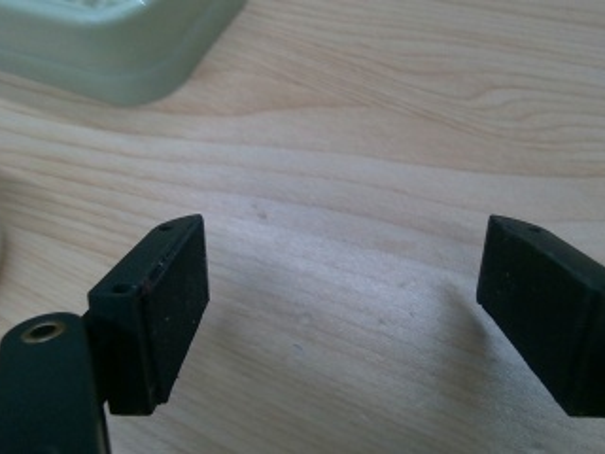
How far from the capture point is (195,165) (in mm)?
135

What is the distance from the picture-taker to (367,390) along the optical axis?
0.328 feet

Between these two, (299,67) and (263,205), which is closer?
(263,205)

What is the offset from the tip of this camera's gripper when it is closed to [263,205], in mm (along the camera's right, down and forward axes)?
(-23, -13, 14)

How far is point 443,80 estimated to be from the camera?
14.8cm

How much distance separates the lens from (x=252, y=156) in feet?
0.446

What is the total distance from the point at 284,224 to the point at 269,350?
0.037 m

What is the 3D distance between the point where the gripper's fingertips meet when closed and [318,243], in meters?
0.010

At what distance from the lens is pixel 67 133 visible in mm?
145

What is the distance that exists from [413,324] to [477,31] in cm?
12.3

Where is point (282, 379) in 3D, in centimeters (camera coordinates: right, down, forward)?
(-0.5, 3.8, 10.2)

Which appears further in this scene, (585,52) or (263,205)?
(585,52)

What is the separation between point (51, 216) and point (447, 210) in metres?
0.122

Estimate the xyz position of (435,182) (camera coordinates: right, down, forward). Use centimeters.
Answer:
(4.2, -1.4, 12.8)

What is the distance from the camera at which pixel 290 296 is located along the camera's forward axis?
0.369ft

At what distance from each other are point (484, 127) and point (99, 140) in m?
0.132

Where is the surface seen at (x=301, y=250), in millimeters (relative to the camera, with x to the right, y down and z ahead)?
(0, 7, 119)

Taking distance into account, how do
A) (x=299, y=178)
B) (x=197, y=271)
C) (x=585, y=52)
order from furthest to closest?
(x=585, y=52) → (x=299, y=178) → (x=197, y=271)

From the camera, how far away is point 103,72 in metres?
0.140

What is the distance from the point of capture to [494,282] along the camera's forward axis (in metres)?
0.087

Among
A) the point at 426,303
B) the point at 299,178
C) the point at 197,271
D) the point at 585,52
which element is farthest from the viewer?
the point at 585,52

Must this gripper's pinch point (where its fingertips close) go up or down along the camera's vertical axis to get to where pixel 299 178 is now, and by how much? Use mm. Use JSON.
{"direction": "up", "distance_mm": 22}

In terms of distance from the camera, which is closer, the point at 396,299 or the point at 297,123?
the point at 396,299

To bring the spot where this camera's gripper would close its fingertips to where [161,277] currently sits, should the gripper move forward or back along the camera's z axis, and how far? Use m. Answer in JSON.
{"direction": "back", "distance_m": 0.043}

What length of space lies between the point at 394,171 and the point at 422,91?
1.46 inches

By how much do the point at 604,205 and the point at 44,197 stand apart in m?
0.174

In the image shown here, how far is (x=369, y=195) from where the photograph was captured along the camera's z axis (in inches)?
4.98
